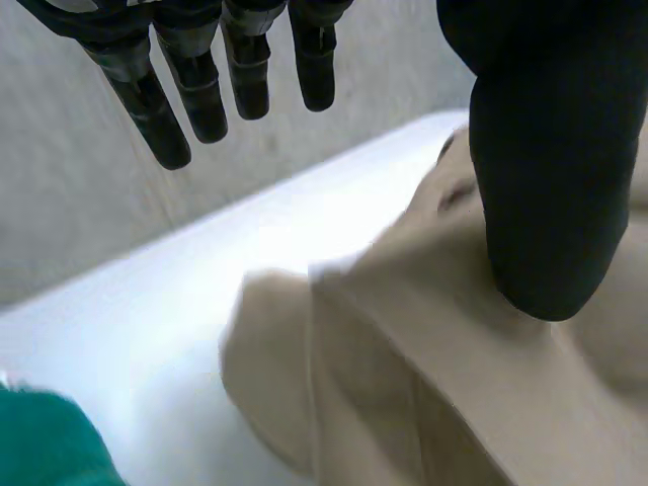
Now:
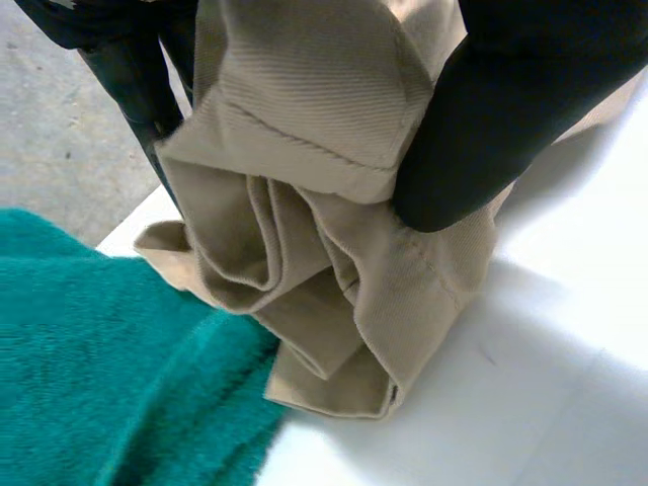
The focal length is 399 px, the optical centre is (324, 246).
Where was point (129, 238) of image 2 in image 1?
[23, 325]
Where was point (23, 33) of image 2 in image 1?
[4, 127]
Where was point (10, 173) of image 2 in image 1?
out of view
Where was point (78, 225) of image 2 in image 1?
out of view
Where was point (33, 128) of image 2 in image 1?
out of view
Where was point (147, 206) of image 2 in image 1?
[56, 295]
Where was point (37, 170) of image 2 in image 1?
out of view
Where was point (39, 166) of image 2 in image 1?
out of view
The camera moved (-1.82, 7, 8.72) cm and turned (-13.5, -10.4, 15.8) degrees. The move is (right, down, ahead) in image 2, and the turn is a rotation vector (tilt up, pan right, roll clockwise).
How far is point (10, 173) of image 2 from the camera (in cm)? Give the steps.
Match in image 1: out of view, so can't triangulate
Estimated depth ≈ 46.1 cm
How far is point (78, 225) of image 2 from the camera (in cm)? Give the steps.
Match in image 1: out of view, so can't triangulate
Estimated depth ≈ 50.9 cm
